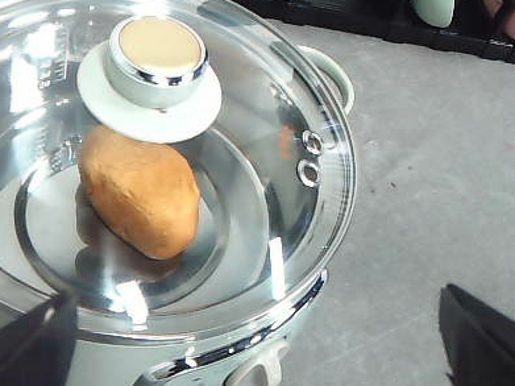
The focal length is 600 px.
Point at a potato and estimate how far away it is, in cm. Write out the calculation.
Location: (140, 186)
Edges: (82, 177), (197, 213)
Size in the image = sqrt((197 - 82)^2 + (213 - 177)^2) = 121 px
Physical size: about 7.1 cm
Depth = focal length * physical size / size in the image = 600 * 7.1 / 121 = 35.2 cm
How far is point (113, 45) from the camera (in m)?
0.28
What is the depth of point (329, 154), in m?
0.36
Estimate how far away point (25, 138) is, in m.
0.39
